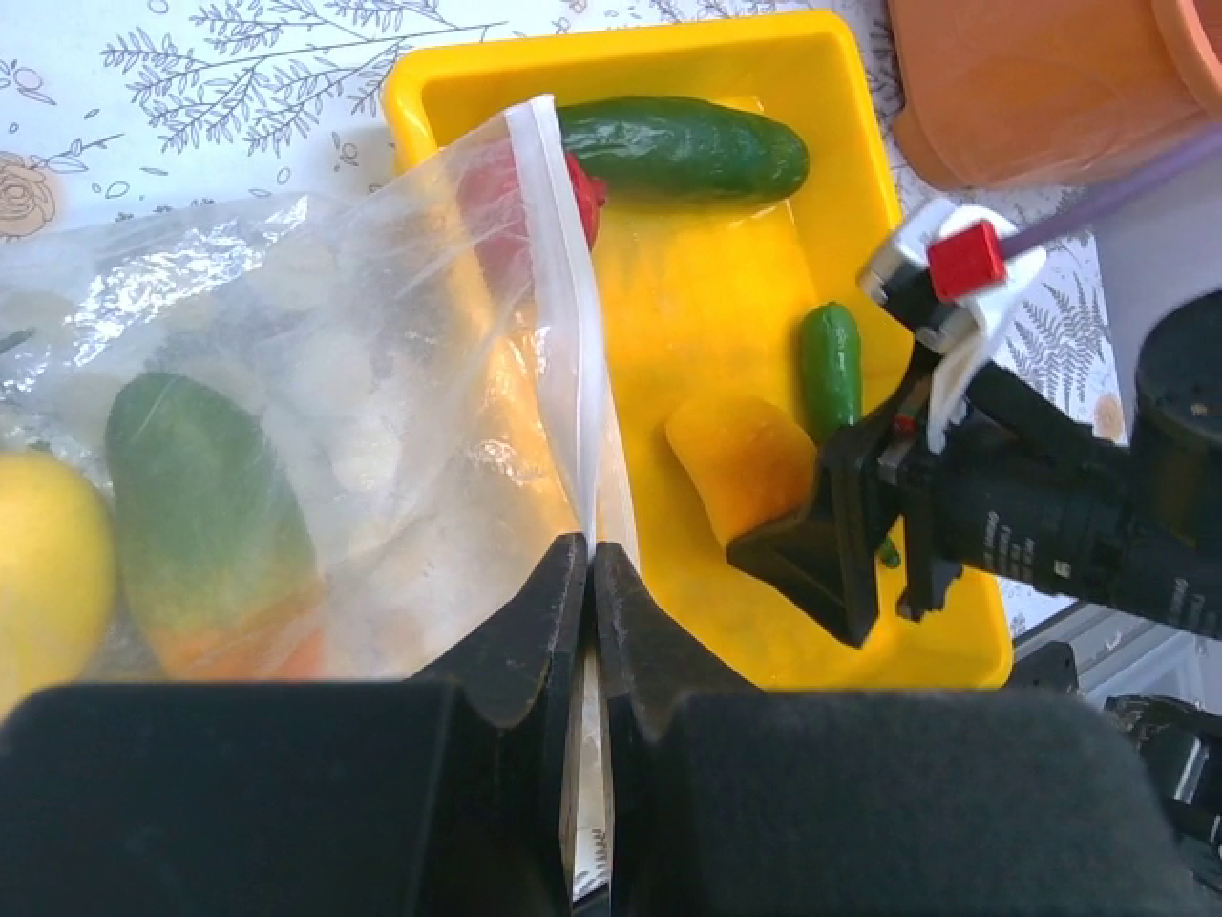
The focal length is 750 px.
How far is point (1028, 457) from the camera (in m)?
0.261
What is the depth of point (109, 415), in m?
0.243
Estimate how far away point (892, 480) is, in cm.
26.5
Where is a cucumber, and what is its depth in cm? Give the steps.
Pixel: (669, 148)
Edges: (681, 197), (685, 98)
Apparent size = √((685 - 681)² + (197 - 98)²) = 99 px
True size ≈ 4.4 cm
Depth = focal length · true size / apparent size = 750 · 4.4 / 99 = 33.3 cm
